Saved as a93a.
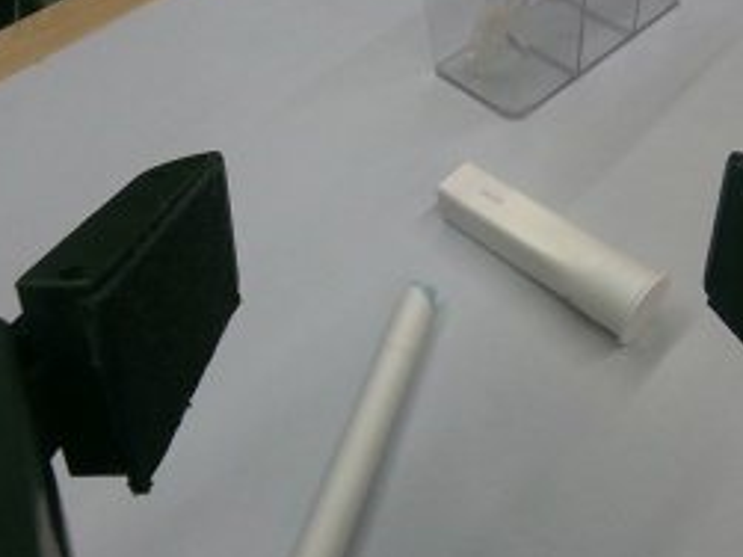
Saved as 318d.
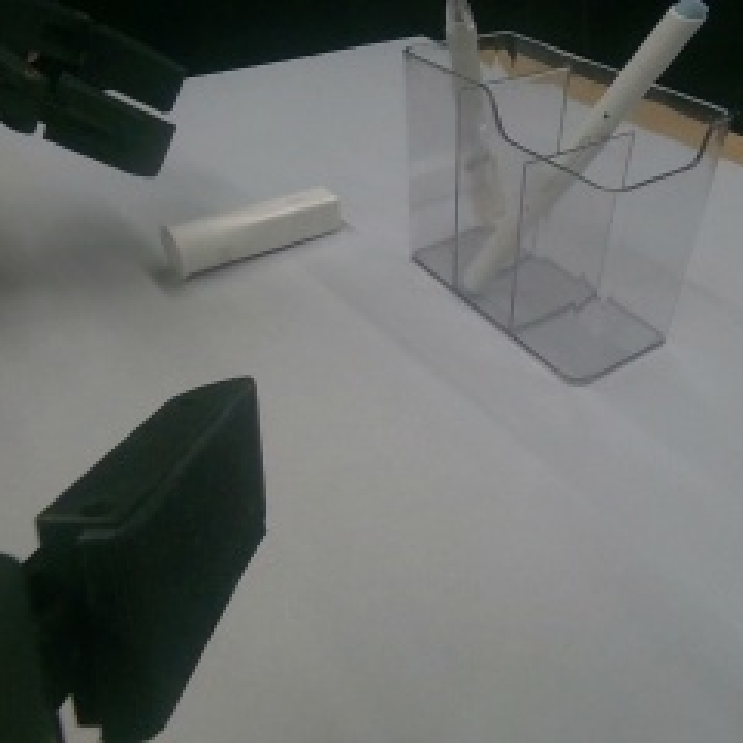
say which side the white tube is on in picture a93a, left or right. right
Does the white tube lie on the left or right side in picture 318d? left
